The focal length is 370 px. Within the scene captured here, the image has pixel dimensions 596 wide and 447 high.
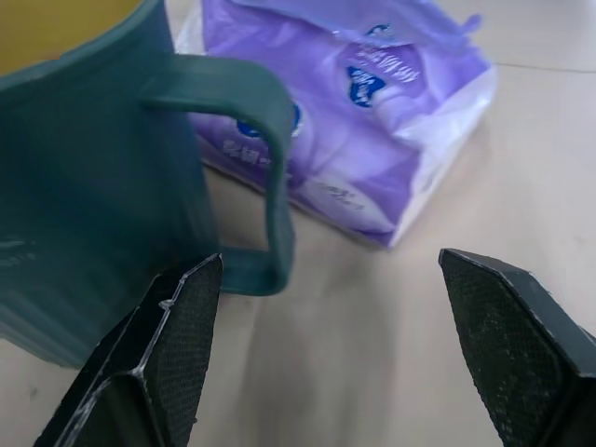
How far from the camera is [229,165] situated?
0.154 metres

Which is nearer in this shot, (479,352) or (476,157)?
(479,352)

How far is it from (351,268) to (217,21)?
122mm

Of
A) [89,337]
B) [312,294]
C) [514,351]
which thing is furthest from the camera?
[312,294]

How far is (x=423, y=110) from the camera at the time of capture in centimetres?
12.4

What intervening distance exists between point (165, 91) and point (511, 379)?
0.273 ft

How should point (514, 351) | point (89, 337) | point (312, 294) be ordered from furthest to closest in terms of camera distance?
1. point (312, 294)
2. point (89, 337)
3. point (514, 351)

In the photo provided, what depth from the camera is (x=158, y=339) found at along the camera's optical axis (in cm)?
6.1

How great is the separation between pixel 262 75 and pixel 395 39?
9.3 centimetres

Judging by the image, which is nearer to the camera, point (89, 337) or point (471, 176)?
point (89, 337)

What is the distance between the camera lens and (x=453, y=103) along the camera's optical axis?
0.130 m

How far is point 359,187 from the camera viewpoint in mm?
126

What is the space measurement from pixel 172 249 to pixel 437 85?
0.349ft

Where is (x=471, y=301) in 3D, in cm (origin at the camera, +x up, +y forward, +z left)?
(-1.8, 8.4, -4.1)

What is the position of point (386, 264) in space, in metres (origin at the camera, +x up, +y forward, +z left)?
(-0.016, 0.143, -0.036)

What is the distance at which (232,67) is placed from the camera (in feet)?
0.237

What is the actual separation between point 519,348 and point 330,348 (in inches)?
2.59

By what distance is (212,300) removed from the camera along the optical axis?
0.090 meters

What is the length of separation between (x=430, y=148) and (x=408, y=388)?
7.7cm

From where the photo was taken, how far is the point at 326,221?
0.506 ft

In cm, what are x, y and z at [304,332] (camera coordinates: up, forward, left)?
(-3.7, 12.6, -0.4)

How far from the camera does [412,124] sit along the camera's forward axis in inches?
4.73
